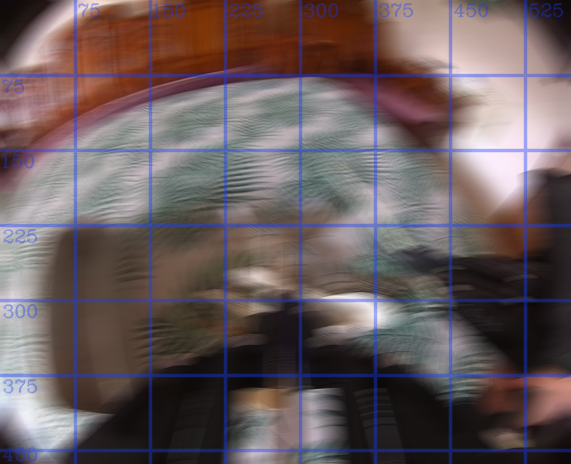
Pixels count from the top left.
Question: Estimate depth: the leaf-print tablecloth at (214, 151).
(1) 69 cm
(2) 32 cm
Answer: (2)

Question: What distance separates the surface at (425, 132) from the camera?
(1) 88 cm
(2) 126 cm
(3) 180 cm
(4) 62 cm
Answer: (1)

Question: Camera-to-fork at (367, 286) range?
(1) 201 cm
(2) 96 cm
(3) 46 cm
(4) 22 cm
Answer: (4)

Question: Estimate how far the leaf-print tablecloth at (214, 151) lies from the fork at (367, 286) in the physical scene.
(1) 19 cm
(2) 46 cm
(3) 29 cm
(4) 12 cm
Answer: (3)

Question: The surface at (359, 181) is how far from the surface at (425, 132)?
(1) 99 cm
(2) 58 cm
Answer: (1)

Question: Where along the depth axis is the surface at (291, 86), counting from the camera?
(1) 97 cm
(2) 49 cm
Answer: (2)

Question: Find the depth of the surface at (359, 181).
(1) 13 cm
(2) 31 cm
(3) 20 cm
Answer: (2)

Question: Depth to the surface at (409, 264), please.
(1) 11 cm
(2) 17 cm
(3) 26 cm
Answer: (2)

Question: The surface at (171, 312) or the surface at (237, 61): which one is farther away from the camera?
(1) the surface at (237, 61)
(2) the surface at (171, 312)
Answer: (1)

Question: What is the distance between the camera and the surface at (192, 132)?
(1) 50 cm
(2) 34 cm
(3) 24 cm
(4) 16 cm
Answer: (2)

